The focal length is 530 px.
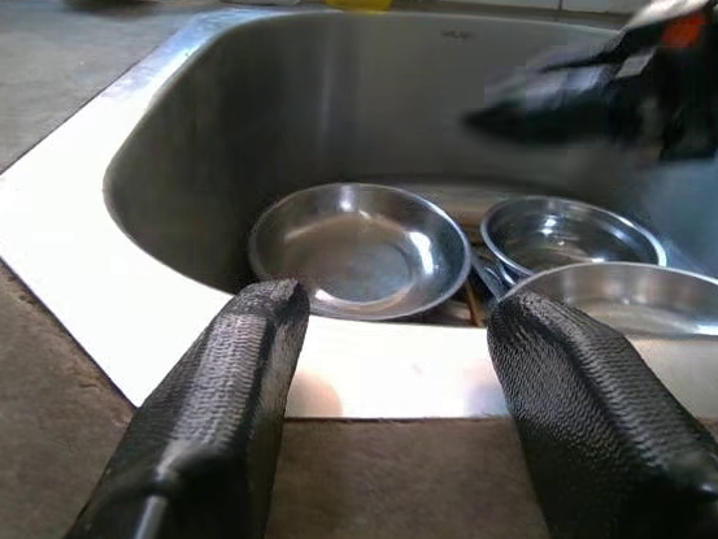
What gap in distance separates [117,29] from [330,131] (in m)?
0.21

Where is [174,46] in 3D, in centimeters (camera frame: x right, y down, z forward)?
(-11.7, -14.2, 32.9)

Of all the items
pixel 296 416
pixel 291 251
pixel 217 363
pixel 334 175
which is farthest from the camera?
pixel 334 175

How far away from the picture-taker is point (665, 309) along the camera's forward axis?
334 mm

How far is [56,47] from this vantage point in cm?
31.2

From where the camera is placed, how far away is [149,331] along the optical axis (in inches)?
4.39

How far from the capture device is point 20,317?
0.376 ft

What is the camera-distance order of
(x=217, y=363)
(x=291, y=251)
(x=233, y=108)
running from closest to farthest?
(x=217, y=363)
(x=233, y=108)
(x=291, y=251)

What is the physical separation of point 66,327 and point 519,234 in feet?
1.50

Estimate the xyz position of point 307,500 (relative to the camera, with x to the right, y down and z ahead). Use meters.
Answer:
(-0.008, 0.037, 0.085)

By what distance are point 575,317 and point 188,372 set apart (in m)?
0.06

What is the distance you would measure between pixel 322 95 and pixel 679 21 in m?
0.33

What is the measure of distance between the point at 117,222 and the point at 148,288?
0.04 m

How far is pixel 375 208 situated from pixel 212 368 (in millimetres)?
455

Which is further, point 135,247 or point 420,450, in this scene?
point 135,247

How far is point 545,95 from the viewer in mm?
241

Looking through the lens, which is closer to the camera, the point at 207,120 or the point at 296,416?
the point at 296,416

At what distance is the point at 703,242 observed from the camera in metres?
0.46

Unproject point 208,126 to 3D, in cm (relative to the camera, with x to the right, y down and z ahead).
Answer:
(-9.6, -9.1, 33.4)

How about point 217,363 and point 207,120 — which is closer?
point 217,363

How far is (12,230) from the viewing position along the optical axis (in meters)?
0.14

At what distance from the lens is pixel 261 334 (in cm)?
8.2

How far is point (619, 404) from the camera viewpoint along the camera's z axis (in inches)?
2.58
